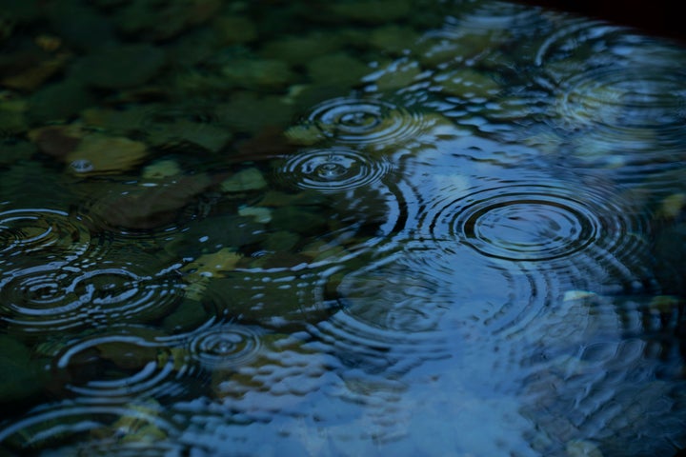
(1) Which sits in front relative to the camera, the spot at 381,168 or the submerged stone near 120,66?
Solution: spot at 381,168
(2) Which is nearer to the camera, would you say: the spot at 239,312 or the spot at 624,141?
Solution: spot at 239,312
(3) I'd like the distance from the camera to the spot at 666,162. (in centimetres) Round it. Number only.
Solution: 97
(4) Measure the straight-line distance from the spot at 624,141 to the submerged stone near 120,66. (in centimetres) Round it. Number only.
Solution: 49
